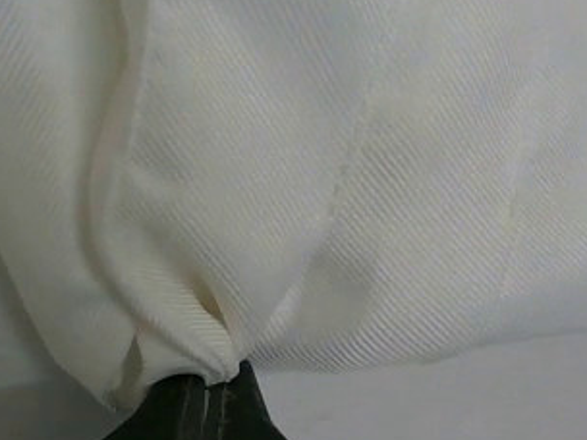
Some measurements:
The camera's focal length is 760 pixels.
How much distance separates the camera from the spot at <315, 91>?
Roughly 0.148 m from the viewpoint.
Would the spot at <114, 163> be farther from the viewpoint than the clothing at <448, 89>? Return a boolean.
false
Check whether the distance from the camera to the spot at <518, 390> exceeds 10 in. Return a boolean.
false
